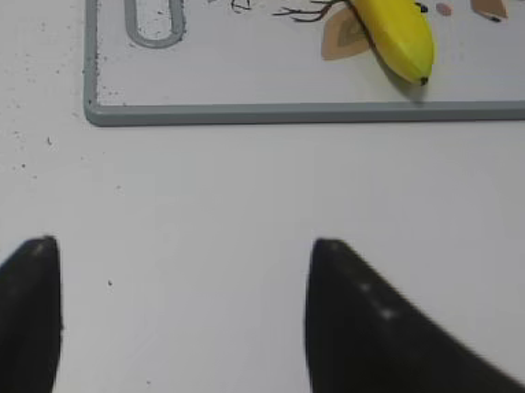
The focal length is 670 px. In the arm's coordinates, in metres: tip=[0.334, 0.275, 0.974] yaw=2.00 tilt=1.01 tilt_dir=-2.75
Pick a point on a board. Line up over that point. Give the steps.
Board: at (248, 37)
Spot straight below the gripper: below the picture
Offset right in the picture ≈ 0.060 m
Offset up in the picture ≈ 0.271 m
Picture right, in the arm's axes = (cos(yaw), sin(yaw)) = (cos(2.00), sin(2.00)) = (-0.416, 0.909)
Picture up, in the arm's axes = (-sin(yaw), cos(yaw)) = (-0.909, -0.416)
Move = offset right × picture right + offset up × picture up = 0.060 × (-0.416, 0.909) + 0.271 × (-0.909, -0.416) = (-0.271, -0.058) m
Target = tip + move = (0.334, 0.275) + (-0.271, -0.058) = (0.063, 0.217) m
Length of the move = √((-0.271)² + (-0.058)²) = 0.277 m
Already lined up (within 0.02 m)? 0.277 ≥ 0.02, so no
